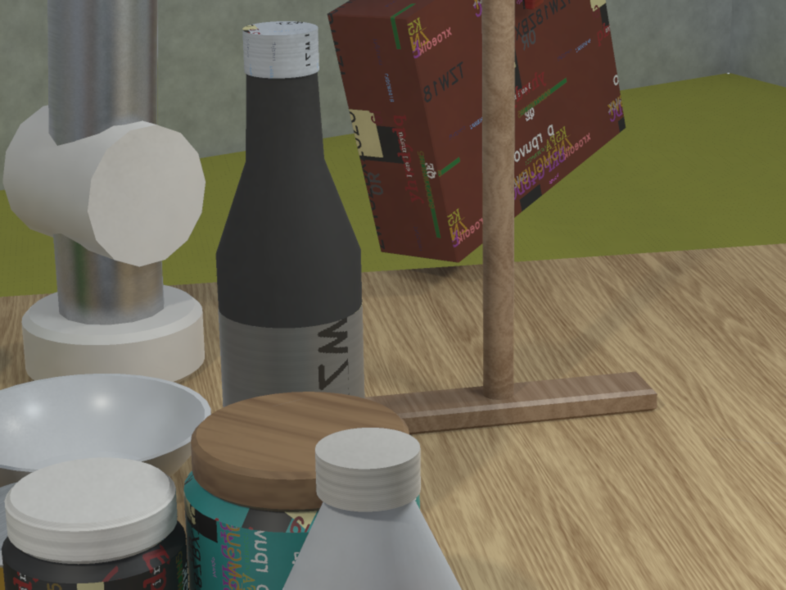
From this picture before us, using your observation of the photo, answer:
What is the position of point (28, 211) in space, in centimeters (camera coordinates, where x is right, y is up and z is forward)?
(-19.5, 4.5, 102.6)

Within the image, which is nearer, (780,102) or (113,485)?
(113,485)

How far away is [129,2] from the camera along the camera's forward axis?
38.58 inches

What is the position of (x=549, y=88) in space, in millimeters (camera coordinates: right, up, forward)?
(99, 131, 1219)

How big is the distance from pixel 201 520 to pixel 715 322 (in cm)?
51.9

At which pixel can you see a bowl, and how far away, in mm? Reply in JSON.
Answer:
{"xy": [97, 422], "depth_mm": 950}

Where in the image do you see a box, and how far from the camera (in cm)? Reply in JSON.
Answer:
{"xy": [439, 110], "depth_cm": 112.9}

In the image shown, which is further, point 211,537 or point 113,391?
point 113,391

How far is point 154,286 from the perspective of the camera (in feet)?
3.392

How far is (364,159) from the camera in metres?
1.168

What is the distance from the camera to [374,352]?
107.7cm

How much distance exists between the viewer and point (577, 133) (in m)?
1.251

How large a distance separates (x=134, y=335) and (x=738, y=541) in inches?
13.53

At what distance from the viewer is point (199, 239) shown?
4.014m

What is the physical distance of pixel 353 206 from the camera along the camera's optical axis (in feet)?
13.876

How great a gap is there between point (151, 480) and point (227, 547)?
0.037m

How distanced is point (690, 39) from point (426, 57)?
4374 millimetres

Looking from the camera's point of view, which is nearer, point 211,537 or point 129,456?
point 211,537

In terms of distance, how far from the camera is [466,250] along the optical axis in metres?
1.168
